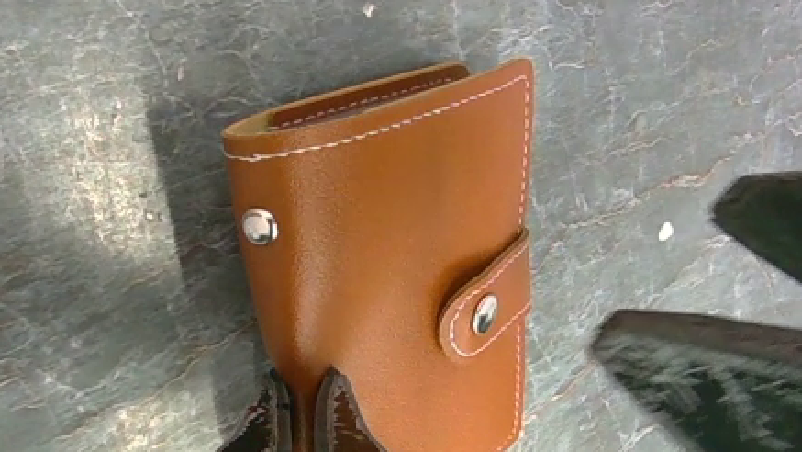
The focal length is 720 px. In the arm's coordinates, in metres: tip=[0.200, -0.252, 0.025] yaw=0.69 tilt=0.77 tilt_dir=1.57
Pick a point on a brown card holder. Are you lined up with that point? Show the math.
Brown card holder: at (380, 192)
Going straight down, the gripper lands at: (264, 370)
Error right in the picture ≈ 0.011 m
Error up in the picture ≈ 0.044 m
Picture right, in the arm's axes = (cos(yaw), sin(yaw)) = (cos(0.69), sin(0.69)) = (0.771, 0.637)
Picture up, in the arm's axes = (-sin(yaw), cos(yaw)) = (-0.637, 0.771)
Move = error right * picture right + error up * picture up = 0.011 * (0.771, 0.637) + 0.044 * (-0.637, 0.771) = (-0.020, 0.041) m
Goal = tip + move = (0.200, -0.252) + (-0.020, 0.041) = (0.180, -0.211) m
Length of the move = sqrt((-0.020)^2 + 0.041^2) = 0.046 m
Lined up (within 0.02 m)? 0.046 >= 0.02, so no
